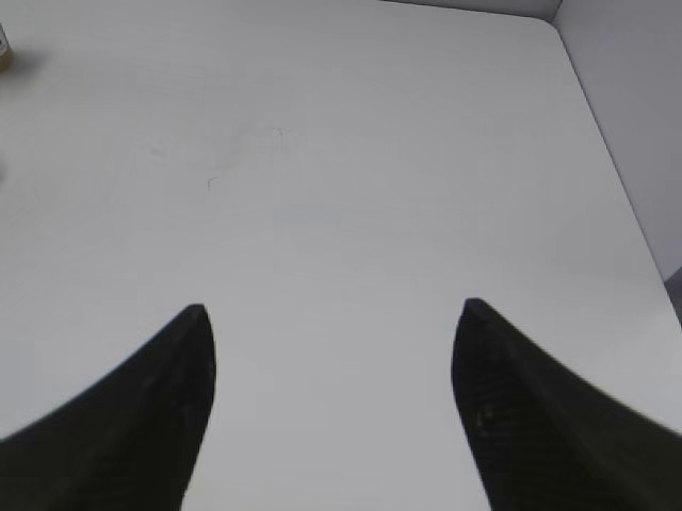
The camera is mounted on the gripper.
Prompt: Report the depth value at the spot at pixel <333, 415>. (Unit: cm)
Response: About 32.1 cm from the camera.

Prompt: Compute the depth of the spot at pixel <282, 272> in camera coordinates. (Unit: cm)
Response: It's 38.1 cm away.

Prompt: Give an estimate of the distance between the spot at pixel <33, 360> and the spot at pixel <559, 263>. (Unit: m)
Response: About 0.374 m, straight-line.

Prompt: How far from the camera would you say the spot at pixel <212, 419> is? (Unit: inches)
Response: Its depth is about 12.3 in.

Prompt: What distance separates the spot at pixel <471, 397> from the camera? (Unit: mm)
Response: About 109 mm from the camera.

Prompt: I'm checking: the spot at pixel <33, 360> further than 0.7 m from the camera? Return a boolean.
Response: False

